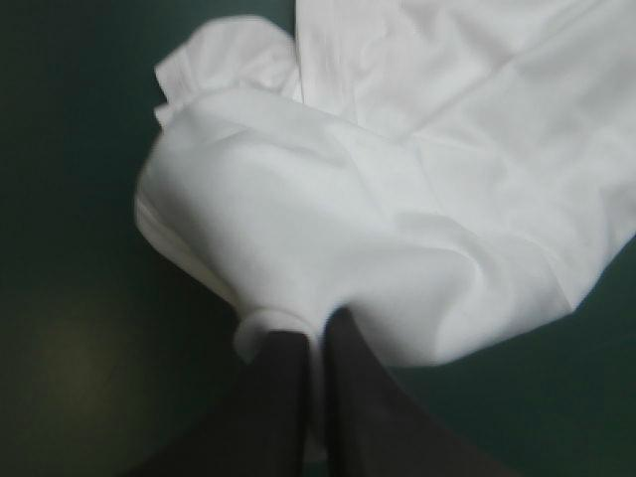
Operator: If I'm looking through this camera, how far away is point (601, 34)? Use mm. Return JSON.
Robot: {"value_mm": 306}
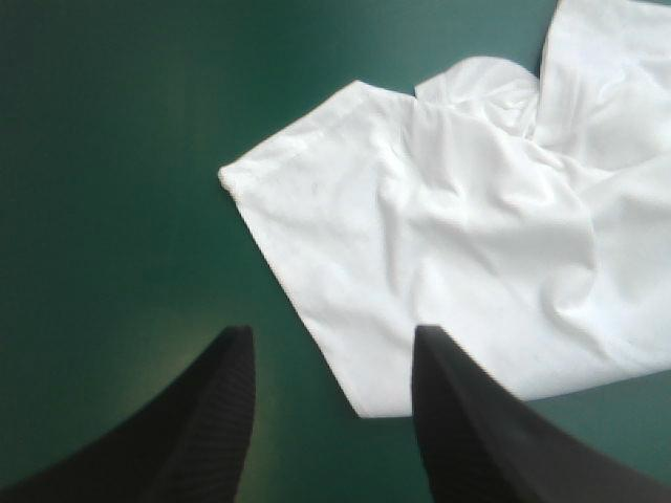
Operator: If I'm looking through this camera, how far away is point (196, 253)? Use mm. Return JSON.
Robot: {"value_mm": 361}
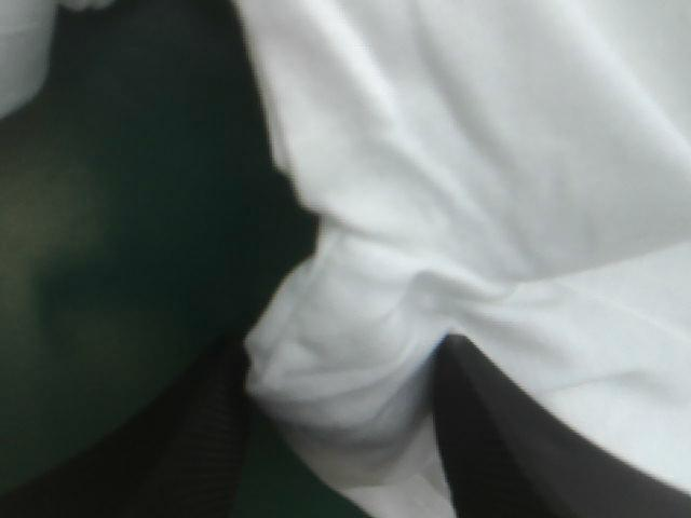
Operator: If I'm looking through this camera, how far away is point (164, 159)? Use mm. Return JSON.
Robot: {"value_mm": 109}
